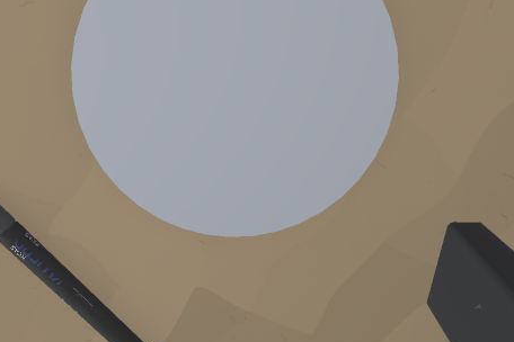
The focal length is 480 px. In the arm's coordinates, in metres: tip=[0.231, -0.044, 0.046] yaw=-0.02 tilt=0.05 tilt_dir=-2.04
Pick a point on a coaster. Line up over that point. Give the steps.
Coaster: pixel (235, 88)
Where the gripper would land: (211, 128)
Error right in the picture ~ 0.008 m
Error up in the picture ~ 0.013 m
Picture right, in the arm's axes = (cos(yaw), sin(yaw)) = (cos(-0.02), sin(-0.02)) = (1.000, -0.020)
Picture up, in the arm's axes = (-sin(yaw), cos(yaw)) = (0.020, 1.000)
Move = error right * picture right + error up * picture up = 0.008 * (1.000, -0.020) + 0.013 * (0.020, 1.000) = (0.008, 0.013) m
Target = tip + move = (0.231, -0.044) + (0.008, 0.013) = (0.239, -0.031) m
Distance to move = sqrt(0.008**2 + 0.013**2) = 0.015 m
Lined up already (within 0.02 m)? 0.015 < 0.02, so yes
